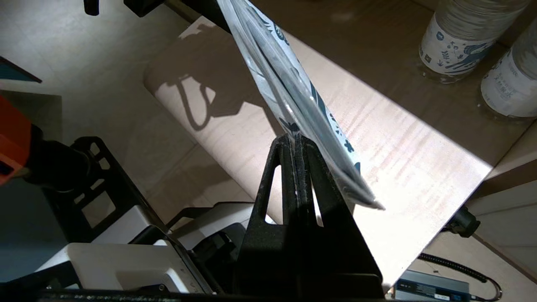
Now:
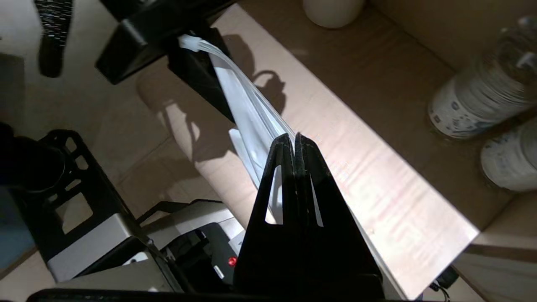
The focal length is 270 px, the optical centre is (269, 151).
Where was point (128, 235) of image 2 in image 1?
[148, 224]
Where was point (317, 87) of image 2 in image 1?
[308, 53]
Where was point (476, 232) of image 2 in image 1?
[489, 168]
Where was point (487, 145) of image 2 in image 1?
[485, 76]
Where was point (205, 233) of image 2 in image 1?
[230, 236]
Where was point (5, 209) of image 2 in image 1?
[48, 227]
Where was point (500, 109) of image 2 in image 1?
[486, 24]
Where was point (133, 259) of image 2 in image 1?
[153, 247]
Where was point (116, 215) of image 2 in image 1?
[136, 207]
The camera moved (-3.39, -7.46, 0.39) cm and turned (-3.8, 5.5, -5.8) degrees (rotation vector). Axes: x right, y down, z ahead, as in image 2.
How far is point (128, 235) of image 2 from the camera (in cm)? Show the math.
In image 1: (148, 224)
Lens distortion: small
With the camera's turn undone = (148, 224) rotated by (3.8, -5.5, 5.8) degrees = (111, 194)
Shift in y = 194 − 235 = -41 px
Pixels from centre = 194 − 151 = 43 px
Depth = (focal length × move down − pixels from centre × move ahead) / shift = (270 × (-7.46) − 43 × 0.39) / (-41) = (-2014.2 − 16.77) / (-41) = -2030.97 / (-41) = 49.5 cm
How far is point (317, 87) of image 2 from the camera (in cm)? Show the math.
In image 1: (308, 53)
Lens distortion: small
With the camera's turn undone = (308, 53) rotated by (3.8, -5.5, 5.8) degrees = (293, 37)
Shift in y = 37 − 87 = -50 px
Pixels from centre = 37 − 151 = -114 px
Depth = (focal length × move down − pixels from centre × move ahead) / shift = (270 × (-7.46) − (-114) × 0.39) / (-50) = (-2014.2 − (-44.46)) / (-50) = -1969.74 / (-50) = 39.4 cm
